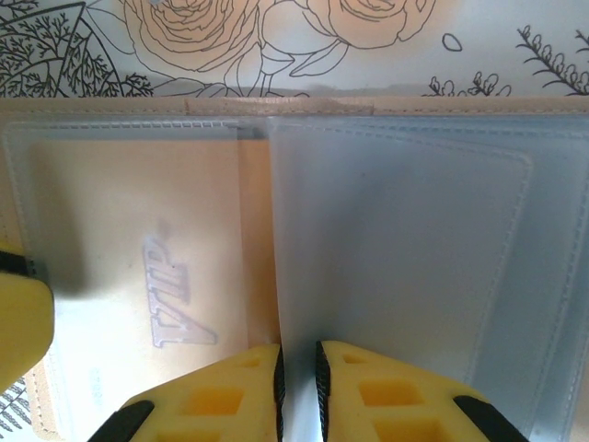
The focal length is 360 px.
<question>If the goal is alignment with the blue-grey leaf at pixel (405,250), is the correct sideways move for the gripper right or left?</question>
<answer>Right.</answer>
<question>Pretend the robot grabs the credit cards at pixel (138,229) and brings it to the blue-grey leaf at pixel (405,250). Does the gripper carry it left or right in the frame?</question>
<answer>Right.</answer>
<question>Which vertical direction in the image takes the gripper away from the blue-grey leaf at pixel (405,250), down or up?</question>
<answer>Down.</answer>
